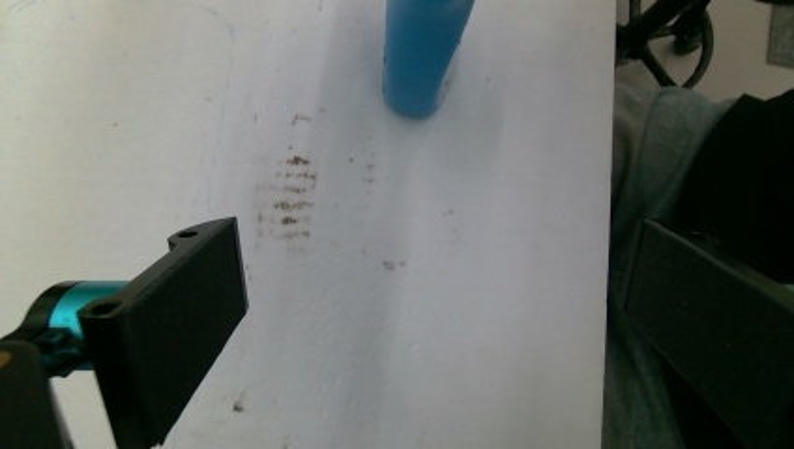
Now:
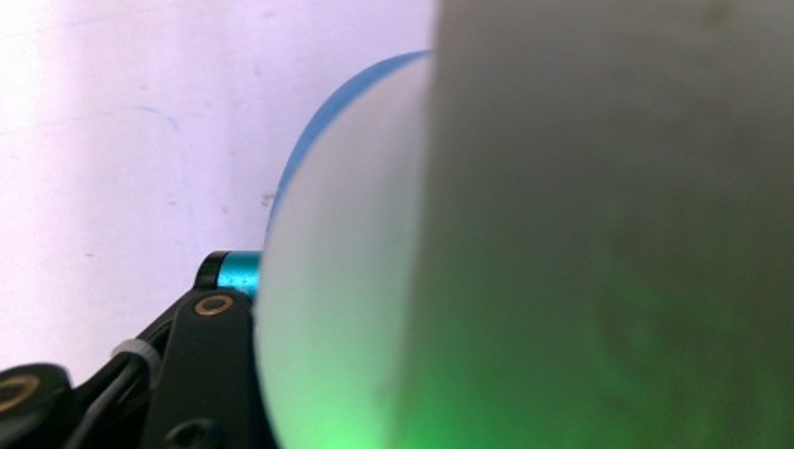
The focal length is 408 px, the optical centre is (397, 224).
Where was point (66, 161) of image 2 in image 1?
[119, 35]
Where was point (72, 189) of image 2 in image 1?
[117, 61]
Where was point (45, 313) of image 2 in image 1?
[55, 166]
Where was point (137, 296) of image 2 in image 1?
[148, 173]
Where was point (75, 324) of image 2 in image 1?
[80, 184]
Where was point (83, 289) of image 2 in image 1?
[98, 153]
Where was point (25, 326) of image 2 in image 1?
[31, 173]
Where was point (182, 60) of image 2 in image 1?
out of view
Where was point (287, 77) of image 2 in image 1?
[345, 19]
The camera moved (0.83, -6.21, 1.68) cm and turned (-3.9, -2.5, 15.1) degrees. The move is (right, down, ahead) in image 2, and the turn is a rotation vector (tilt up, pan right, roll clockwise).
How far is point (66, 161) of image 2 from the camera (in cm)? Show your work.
Match in image 1: (119, 35)
Lens distortion: small
With the camera's turn undone = (119, 35) rotated by (3.9, 2.5, -15.1) degrees = (94, 85)
Parallax in y = 85 - 161 = -76 px
Pixels from centre = 85 - 224 = -139 px
Depth = (focal length · move down - pixels from centre · move ahead) / parallax = (408 · (-6.21) - (-139) · 1.68) / (-76) = (-2533.68 - (-233.52)) / (-76) = -2300.16 / (-76) = 30.3 cm
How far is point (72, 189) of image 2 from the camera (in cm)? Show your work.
Match in image 1: (117, 61)
Lens distortion: small
With the camera's turn undone = (117, 61) rotated by (3.9, 2.5, -15.1) degrees = (101, 111)
Parallax in y = 111 - 189 = -78 px
Pixels from centre = 111 - 224 = -113 px
Depth = (focal length · move down - pixels from centre · move ahead) / parallax = (408 · (-6.21) - (-113) · 1.68) / (-78) = (-2533.68 - (-189.84)) / (-78) = -2343.84 / (-78) = 30.0 cm
